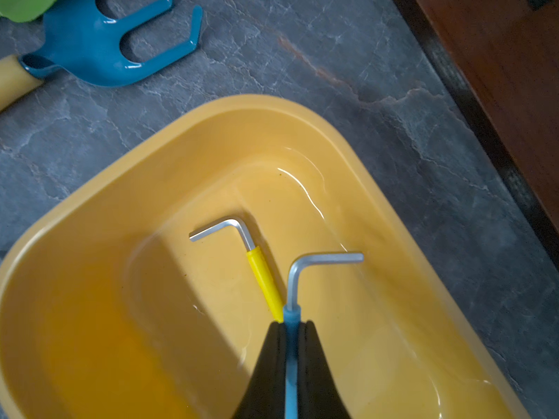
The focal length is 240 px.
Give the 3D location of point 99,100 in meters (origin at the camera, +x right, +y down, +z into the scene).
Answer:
(-0.121, -0.069, 0.161)

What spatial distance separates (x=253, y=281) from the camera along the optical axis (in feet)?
0.51

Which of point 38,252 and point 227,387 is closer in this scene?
point 38,252

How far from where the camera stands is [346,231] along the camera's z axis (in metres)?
0.15

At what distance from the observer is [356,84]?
16.2cm

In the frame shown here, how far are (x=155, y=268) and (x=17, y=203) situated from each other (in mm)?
101

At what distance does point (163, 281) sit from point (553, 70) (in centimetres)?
28.6

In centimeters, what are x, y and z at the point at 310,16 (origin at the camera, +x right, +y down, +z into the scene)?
(2.2, -12.7, 16.2)

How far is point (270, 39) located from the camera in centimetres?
16.2

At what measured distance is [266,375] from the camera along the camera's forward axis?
0.235 feet

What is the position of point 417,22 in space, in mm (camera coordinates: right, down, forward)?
(94, -118, 153)

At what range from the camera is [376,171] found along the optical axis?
0.532 feet

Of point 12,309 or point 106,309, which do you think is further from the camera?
point 106,309

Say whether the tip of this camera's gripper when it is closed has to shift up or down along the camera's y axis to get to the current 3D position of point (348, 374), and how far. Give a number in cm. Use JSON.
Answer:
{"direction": "down", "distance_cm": 5.3}

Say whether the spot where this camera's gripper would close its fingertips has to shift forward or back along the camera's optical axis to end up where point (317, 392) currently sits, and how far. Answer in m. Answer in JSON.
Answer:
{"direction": "back", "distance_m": 0.033}

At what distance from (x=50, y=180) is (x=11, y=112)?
0.162ft

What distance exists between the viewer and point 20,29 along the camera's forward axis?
16.0 centimetres

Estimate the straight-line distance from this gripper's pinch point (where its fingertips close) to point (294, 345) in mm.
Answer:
9

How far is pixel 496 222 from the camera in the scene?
0.16m

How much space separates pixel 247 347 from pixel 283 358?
88 mm

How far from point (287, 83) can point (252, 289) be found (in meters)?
0.13

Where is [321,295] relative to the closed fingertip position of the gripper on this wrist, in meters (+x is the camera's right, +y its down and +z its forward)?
(0.024, 0.004, 0.060)

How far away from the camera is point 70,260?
0.372ft

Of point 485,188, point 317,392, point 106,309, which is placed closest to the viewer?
point 317,392

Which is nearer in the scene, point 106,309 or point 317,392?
point 317,392

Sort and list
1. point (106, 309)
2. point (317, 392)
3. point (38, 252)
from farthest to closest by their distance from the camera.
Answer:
point (106, 309)
point (38, 252)
point (317, 392)

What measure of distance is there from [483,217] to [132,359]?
243 millimetres
